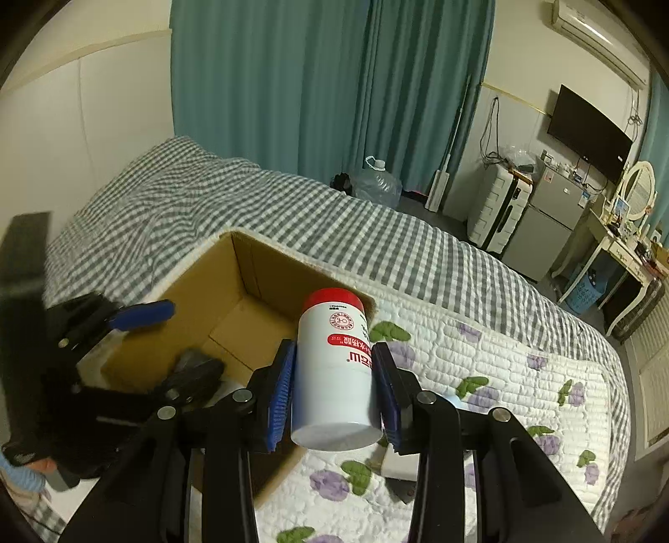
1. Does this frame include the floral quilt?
Yes.
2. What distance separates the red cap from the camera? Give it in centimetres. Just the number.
12.4
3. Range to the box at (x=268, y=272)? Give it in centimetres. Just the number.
29.0
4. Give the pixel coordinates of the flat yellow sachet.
No flat yellow sachet in view.
